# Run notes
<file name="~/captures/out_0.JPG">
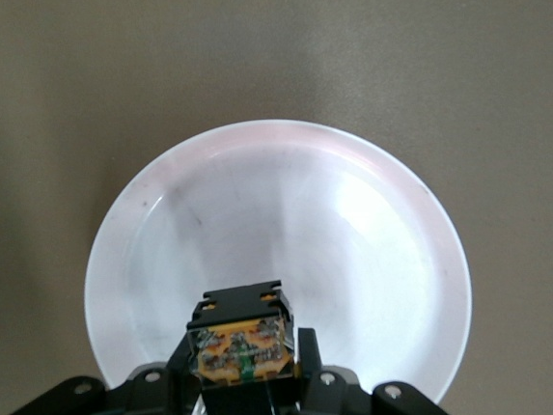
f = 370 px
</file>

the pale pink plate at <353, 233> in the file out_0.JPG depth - 18.2cm
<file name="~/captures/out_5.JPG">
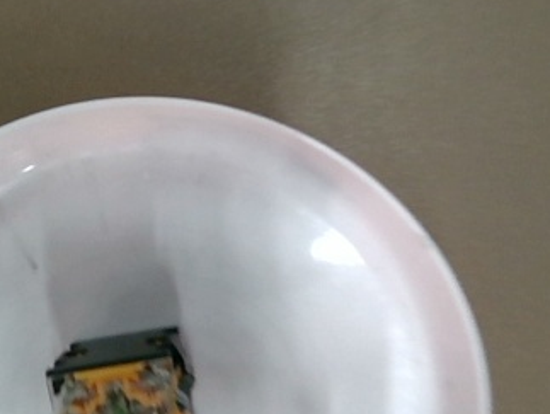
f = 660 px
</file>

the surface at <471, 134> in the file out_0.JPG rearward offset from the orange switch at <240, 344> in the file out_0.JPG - 5.0cm
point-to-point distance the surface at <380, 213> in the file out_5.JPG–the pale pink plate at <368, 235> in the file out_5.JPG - 0.8cm
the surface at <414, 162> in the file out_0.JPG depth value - 18.2cm
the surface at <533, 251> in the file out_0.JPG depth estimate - 18.9cm
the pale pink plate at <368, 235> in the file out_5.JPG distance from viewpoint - 18.0cm
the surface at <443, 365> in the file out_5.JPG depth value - 18.6cm
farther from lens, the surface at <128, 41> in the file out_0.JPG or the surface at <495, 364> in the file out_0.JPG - the surface at <495, 364> in the file out_0.JPG
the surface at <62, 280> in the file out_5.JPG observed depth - 18.0cm
